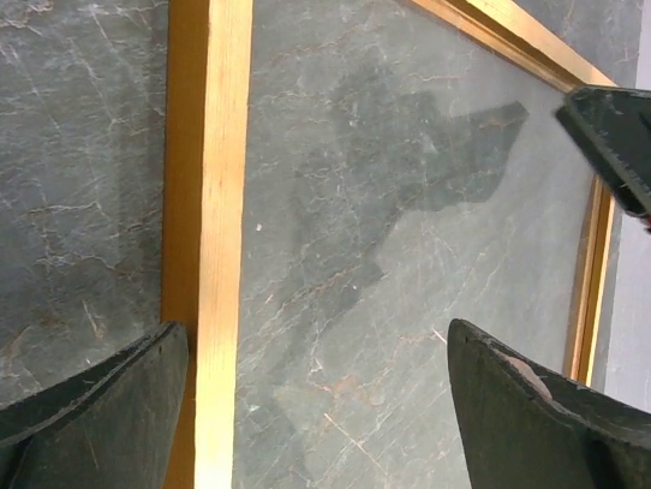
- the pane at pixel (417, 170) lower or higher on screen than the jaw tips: higher
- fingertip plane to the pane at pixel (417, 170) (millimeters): 120
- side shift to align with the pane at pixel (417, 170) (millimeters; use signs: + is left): -50
